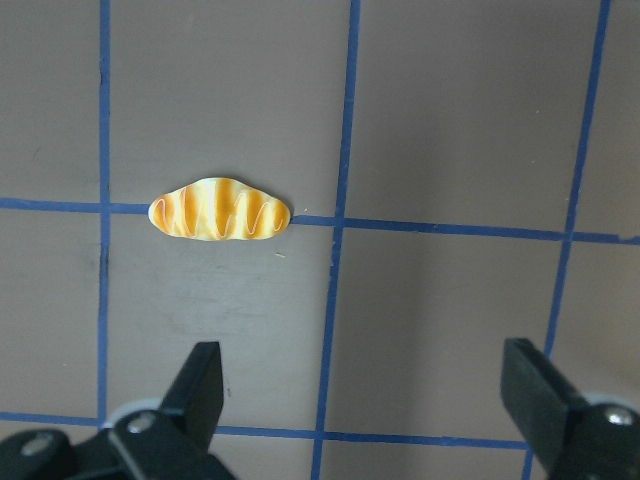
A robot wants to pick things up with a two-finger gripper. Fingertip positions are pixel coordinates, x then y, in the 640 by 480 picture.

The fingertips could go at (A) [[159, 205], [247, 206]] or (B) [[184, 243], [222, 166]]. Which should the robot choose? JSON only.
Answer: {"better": "B", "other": "too_narrow"}

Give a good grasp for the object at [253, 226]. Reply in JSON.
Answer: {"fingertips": [[221, 167], [225, 247]]}

